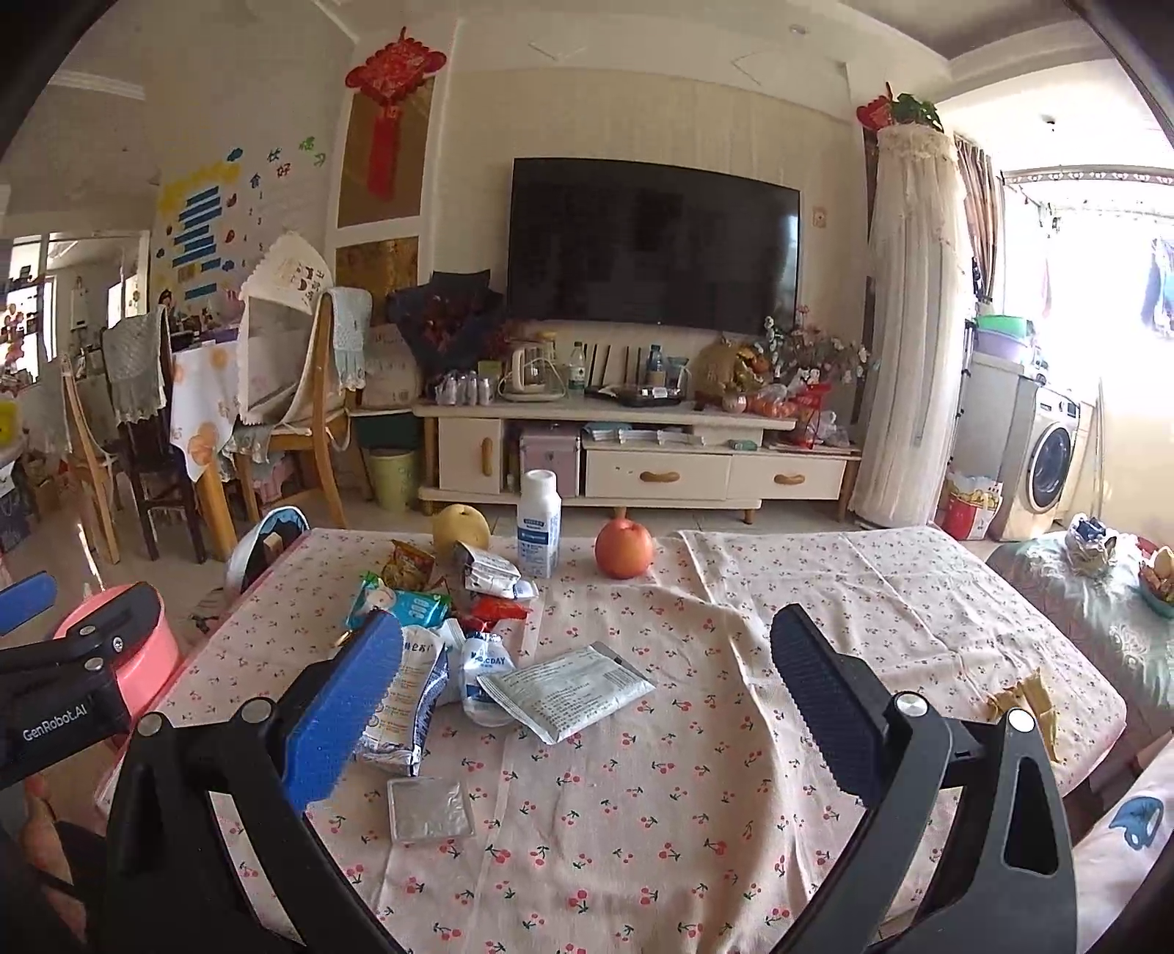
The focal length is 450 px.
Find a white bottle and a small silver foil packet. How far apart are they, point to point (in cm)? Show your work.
White bottle: at (540, 525), depth ≈ 56.2 cm
Small silver foil packet: at (430, 808), depth ≈ 25.4 cm
Difference across the image ≈ 19.5 cm
Depth difference = 56.2 - 25.4 = 30.8 cm
Total distance = √(difference across the image² + depth difference²) = √(19.5² + 30.8²) = 36.5 cm
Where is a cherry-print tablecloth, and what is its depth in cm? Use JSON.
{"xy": [698, 771], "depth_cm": 31.1}
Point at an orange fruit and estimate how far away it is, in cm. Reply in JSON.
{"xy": [624, 551], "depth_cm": 57.7}
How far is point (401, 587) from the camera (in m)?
0.498
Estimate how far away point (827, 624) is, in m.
0.491
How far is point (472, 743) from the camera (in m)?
0.333
